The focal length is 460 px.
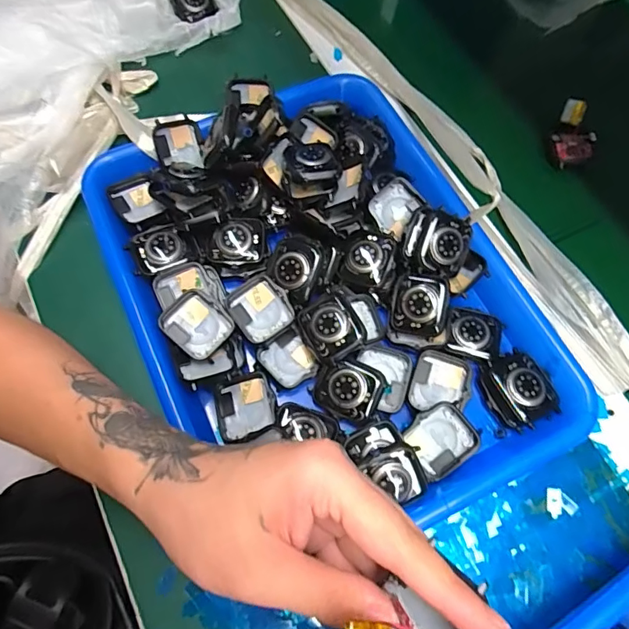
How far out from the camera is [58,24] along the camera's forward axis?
0.378m

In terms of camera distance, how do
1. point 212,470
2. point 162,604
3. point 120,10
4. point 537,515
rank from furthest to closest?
point 120,10, point 537,515, point 162,604, point 212,470

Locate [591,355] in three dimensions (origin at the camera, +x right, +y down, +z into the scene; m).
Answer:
(0.195, 0.029, 0.325)

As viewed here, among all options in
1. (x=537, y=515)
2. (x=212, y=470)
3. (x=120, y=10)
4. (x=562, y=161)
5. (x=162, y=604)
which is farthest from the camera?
(x=120, y=10)

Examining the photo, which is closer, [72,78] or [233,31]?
[72,78]

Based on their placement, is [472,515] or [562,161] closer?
[472,515]

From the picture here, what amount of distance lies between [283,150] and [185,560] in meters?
0.272

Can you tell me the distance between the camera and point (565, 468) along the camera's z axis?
30.3 cm

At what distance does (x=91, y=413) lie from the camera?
22.5 centimetres

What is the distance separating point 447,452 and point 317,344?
0.108 metres

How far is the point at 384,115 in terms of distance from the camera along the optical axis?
0.393m

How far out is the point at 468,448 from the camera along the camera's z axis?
29.1 centimetres

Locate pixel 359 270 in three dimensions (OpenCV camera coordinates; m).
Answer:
(0.032, -0.031, 0.323)

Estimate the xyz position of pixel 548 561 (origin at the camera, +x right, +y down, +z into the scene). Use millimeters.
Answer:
(143, 151, 281)

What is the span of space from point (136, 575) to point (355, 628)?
164mm

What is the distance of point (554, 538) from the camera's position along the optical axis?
286 mm

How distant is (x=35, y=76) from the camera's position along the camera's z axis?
1.223 ft

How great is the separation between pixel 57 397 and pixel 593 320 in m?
0.339

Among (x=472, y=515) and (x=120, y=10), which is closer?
(x=472, y=515)

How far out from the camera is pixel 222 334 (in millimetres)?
306

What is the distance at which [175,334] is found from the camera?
305mm

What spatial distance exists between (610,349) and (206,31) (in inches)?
16.75

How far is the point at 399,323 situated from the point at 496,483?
0.115m
